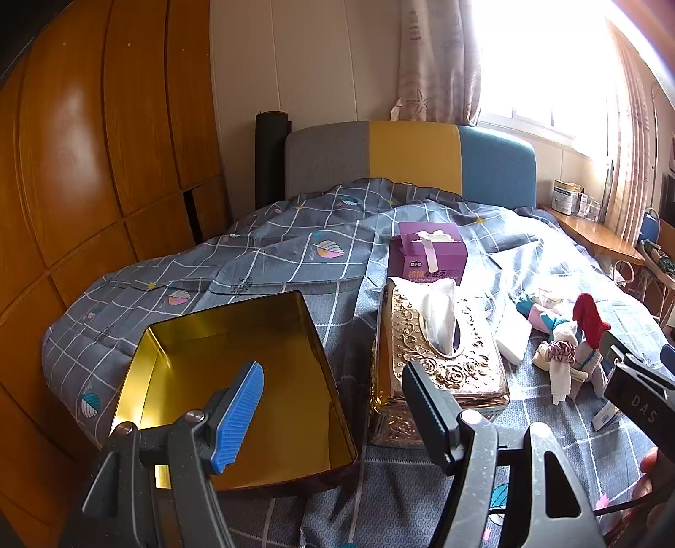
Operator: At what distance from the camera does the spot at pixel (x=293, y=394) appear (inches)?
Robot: Around 12.0 inches.
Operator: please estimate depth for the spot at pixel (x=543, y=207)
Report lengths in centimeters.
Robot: Around 98.3 centimeters.
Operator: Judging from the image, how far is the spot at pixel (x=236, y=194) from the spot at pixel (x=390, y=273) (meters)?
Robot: Around 1.365 meters.
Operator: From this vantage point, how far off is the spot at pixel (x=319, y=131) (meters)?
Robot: Around 0.980 meters.
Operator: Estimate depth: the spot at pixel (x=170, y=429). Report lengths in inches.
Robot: Around 2.5 inches.
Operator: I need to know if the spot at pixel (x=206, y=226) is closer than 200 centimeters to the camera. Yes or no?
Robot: Yes.
